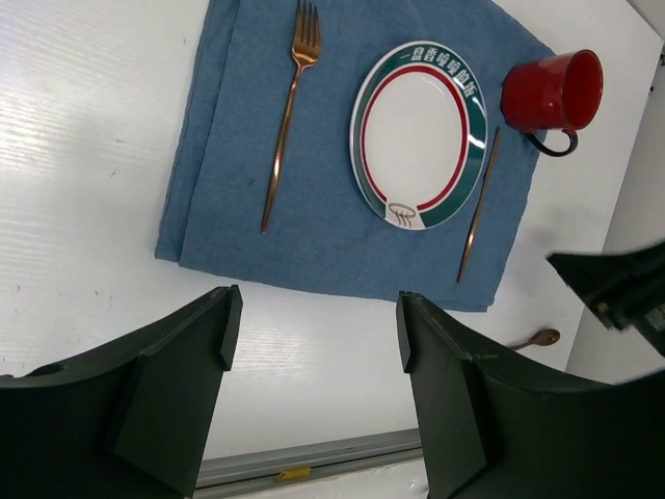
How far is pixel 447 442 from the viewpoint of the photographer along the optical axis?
91 mm

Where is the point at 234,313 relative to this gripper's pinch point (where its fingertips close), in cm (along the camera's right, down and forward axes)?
(-3.1, 0.6, 0.6)

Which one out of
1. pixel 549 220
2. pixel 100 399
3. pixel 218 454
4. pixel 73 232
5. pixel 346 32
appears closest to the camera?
pixel 100 399

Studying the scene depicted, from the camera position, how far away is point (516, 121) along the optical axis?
1.723 feet

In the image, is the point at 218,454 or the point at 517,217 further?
the point at 517,217

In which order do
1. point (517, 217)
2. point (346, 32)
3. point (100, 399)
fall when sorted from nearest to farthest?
point (100, 399)
point (346, 32)
point (517, 217)

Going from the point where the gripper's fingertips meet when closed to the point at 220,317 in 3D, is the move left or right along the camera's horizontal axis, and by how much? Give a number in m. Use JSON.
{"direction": "left", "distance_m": 0.031}

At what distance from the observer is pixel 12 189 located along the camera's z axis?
0.288 metres

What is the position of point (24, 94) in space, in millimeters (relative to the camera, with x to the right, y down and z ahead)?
(-214, -111, 281)

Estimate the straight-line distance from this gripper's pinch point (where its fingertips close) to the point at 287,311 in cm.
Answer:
28.8

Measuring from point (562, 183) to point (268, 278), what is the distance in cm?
50.9

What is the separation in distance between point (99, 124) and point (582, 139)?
2.207 ft

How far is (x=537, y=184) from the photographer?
609mm

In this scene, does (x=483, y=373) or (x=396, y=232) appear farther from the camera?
(x=396, y=232)

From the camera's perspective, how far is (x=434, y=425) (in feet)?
0.339

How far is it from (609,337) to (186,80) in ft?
2.813

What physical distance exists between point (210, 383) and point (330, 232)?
310 millimetres

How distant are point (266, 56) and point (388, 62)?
128 millimetres

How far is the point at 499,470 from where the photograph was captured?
6.8 cm

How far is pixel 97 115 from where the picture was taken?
0.305 metres

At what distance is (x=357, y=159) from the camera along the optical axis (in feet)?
1.362

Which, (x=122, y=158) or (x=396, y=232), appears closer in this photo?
(x=122, y=158)

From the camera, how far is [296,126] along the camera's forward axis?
385 mm

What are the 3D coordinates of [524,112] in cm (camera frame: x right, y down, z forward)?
(24.0, -17.6, 50.6)

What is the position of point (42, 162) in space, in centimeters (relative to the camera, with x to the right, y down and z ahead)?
(-21.2, -6.6, 29.4)

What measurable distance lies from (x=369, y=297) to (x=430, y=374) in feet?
1.195

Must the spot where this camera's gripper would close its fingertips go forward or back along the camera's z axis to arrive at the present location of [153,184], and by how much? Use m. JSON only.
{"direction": "forward", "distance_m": 0.187}
